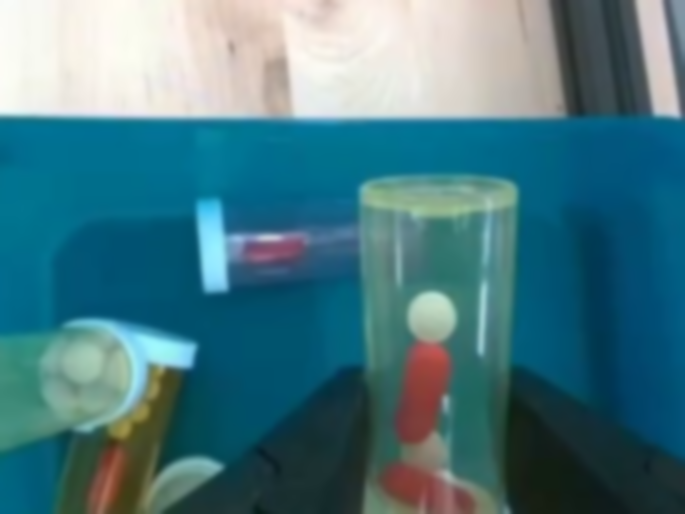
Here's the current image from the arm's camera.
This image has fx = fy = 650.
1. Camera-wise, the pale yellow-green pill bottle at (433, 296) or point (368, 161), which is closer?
pale yellow-green pill bottle at (433, 296)
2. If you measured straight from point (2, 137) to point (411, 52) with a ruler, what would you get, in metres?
0.132
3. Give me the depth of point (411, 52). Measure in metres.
0.216
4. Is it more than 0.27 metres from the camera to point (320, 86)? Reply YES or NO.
NO
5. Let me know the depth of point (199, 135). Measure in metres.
0.138
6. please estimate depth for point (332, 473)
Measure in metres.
0.068
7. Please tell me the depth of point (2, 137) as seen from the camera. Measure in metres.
0.131
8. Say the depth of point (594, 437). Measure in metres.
0.075
